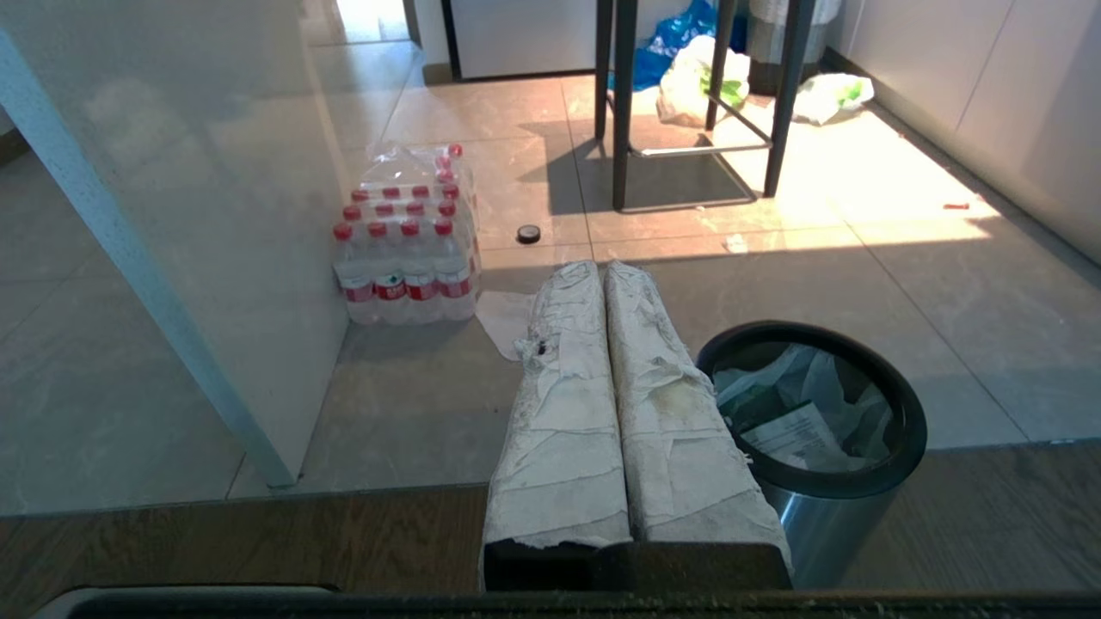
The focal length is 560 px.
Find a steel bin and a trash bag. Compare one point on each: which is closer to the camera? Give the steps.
Steel bin: pixel (817, 481), depth ≈ 46.5 cm
Trash bag: pixel (800, 407), depth ≈ 62.5 cm
Comparison: 46.5 < 62.5
Closer to the camera: steel bin
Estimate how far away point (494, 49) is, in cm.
216.5
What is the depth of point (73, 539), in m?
0.810
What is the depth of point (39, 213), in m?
1.559
